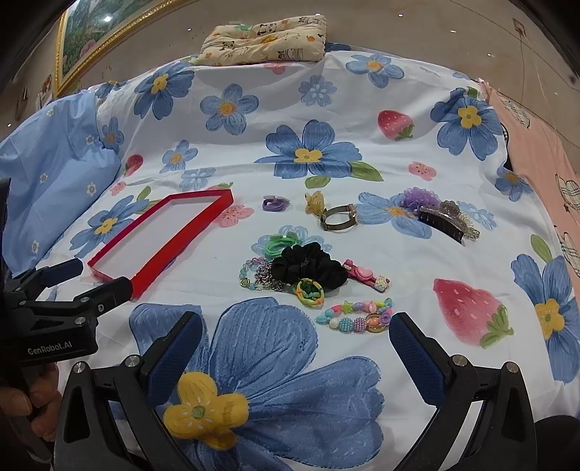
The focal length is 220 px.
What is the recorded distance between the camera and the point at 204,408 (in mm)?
135

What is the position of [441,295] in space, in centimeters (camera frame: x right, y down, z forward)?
(16.4, 5.2, 20.6)

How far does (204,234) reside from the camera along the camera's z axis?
0.361 m

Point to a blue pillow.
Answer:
(54,159)

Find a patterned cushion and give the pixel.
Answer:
(264,41)

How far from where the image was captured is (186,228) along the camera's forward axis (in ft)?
1.094

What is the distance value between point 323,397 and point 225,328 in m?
0.107

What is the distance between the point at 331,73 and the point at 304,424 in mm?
763

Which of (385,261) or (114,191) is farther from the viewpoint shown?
(114,191)

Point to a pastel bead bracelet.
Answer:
(356,315)

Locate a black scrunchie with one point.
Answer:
(307, 267)

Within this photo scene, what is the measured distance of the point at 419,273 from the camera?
245 millimetres

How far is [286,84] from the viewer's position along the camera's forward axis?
20.91 inches

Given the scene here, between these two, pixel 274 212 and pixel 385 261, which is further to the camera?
pixel 274 212

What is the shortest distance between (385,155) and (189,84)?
64.2cm

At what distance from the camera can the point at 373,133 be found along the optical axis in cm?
56.2

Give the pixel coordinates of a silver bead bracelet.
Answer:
(260, 277)

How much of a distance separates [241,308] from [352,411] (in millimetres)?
140

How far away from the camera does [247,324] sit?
196mm

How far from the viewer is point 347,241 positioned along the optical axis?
12.15 inches

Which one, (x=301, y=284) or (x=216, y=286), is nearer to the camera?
(x=301, y=284)

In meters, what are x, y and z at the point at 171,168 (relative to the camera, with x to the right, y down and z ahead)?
(-0.395, -0.257, 0.607)

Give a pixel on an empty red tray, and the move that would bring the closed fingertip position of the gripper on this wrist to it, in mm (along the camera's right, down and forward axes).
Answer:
(152, 262), offset (-204, -17, 143)
